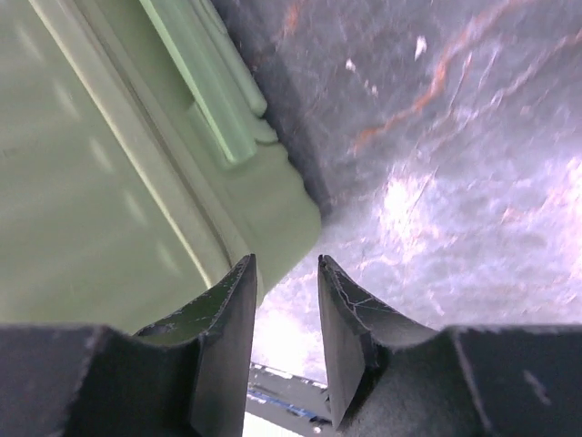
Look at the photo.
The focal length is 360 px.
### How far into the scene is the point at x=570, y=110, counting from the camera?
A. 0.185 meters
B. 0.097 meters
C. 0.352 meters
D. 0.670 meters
A

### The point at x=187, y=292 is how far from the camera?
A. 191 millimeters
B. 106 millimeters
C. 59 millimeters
A

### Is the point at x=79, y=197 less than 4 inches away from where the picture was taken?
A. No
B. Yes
A

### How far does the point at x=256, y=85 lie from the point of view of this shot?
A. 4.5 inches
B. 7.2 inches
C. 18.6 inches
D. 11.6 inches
D

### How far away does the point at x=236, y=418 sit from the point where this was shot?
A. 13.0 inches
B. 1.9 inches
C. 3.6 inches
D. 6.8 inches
C

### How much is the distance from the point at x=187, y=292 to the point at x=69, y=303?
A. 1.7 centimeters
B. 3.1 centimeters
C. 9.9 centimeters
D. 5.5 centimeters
D

